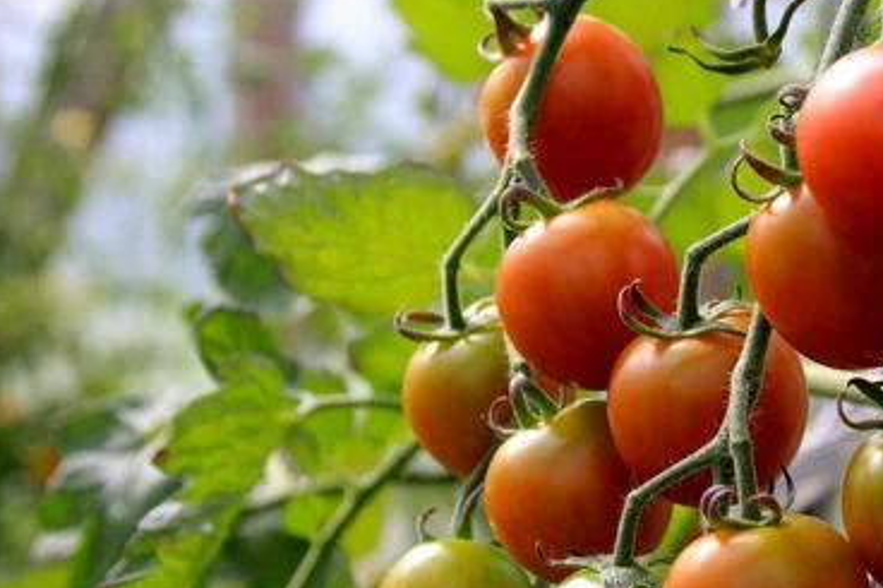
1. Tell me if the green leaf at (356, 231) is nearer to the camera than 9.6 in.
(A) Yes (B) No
(B)
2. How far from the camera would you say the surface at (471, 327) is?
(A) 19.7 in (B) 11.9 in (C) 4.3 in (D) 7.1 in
(A)
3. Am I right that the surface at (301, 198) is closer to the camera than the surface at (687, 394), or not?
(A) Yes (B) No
(B)
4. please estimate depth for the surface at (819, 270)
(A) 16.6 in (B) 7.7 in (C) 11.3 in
(A)
